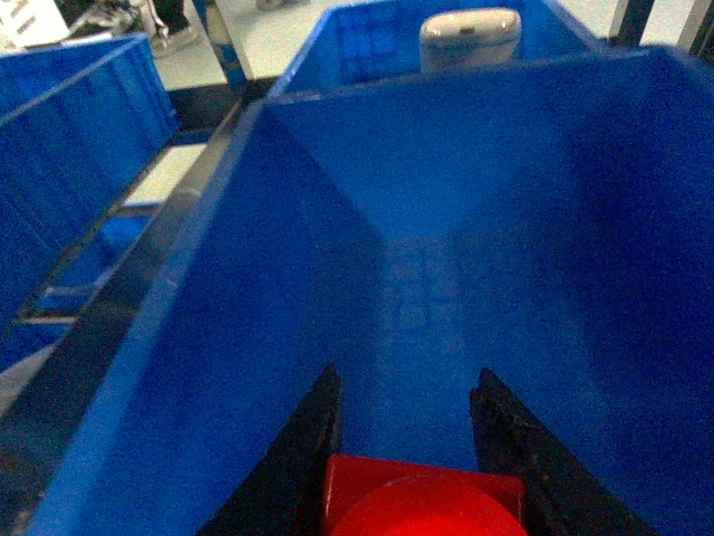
Operator: How far from the camera would you say the red block at 423,504 is? [mm] Digits only.
Robot: 66
Operator: What's the distance to the spot at pixel 355,296 from the camera position? [mm] Digits only.
Robot: 443
Operator: Is the spot at pixel 25,201 in front of the spot at pixel 437,278, as seen from the camera? True or false?
Robot: False
Operator: How much distance separates the camera from the spot at pixel 305,194? [mm] Digits only.
Robot: 446
Operator: Depth to the spot at pixel 74,56, please. [mm] Digits only.
Robot: 823
Operator: What's the depth to the spot at pixel 157,220? [mm] Digits only.
Robot: 535
Operator: depth of the spot at pixel 97,191
[mm] Digits only.
Robot: 659
